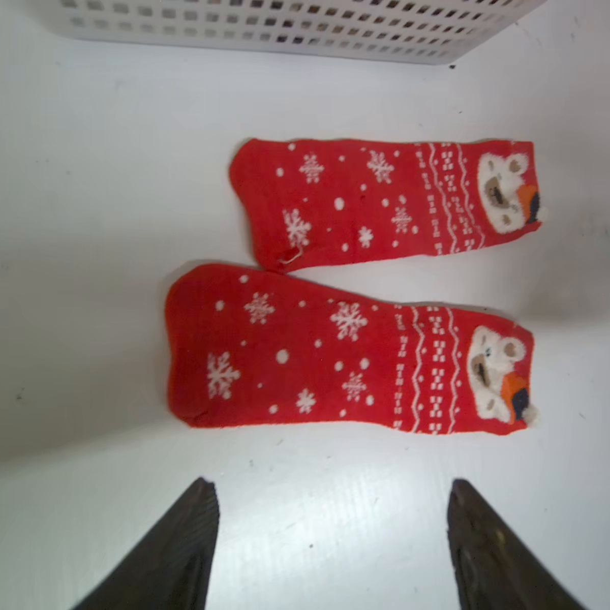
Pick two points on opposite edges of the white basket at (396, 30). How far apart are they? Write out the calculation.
Actual size ≈ 26.5 cm
Opposite edges: (63, 32), (498, 32)
Size in the image = 498 - 63 = 435 px
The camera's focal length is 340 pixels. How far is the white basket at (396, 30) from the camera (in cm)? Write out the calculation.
Distance from the camera = focal length × actual size / size in the image = 340 × 26.5 / 435 = 20.7 cm
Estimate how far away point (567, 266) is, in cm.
29.5
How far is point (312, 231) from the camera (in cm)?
21.2
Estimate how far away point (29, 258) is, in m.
0.162
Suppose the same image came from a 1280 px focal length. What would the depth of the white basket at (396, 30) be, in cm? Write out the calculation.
Distance from the camera = focal length × actual size / size in the image = 1280 × 26.5 / 435 = 78.0 cm
